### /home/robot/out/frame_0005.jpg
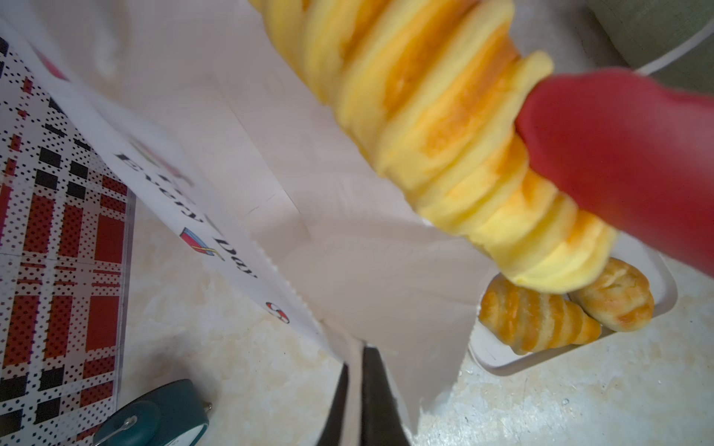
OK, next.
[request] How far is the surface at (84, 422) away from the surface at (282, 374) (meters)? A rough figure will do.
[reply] Approx. 0.26m.
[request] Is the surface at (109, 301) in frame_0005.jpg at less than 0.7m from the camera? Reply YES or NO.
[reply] YES.
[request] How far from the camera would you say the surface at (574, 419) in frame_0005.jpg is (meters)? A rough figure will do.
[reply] Approx. 0.28m.
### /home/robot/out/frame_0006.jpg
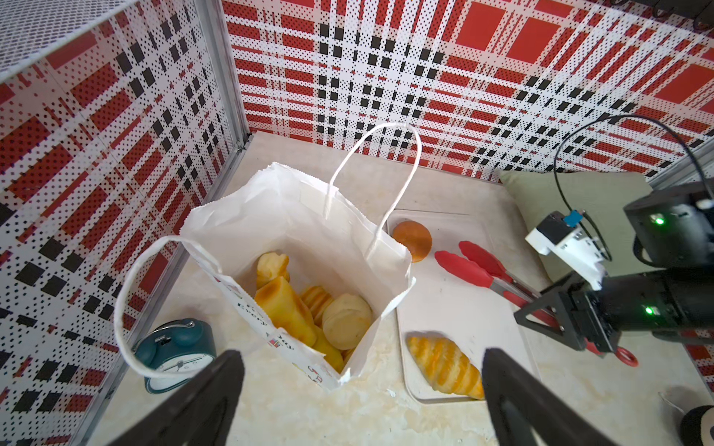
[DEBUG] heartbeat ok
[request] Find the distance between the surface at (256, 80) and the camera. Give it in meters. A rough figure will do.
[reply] Approx. 0.61m.
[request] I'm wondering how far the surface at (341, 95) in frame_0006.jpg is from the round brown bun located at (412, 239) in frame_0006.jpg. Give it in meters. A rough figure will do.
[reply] Approx. 0.38m.
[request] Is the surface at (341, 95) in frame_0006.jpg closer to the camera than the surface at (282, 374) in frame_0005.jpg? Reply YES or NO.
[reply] NO.
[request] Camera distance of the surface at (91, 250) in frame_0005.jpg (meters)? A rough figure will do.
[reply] Approx. 0.36m.
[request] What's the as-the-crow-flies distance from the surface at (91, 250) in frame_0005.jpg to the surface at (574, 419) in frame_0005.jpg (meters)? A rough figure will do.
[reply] Approx. 0.66m.
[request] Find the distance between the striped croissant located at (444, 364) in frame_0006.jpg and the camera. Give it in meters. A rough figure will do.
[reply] Approx. 0.42m.
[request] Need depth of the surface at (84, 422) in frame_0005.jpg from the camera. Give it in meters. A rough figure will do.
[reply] Approx. 0.32m.
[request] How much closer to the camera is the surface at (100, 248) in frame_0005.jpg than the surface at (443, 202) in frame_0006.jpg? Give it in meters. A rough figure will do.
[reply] 0.32m.
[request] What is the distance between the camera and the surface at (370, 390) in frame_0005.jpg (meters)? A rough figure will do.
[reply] Approx. 0.07m.
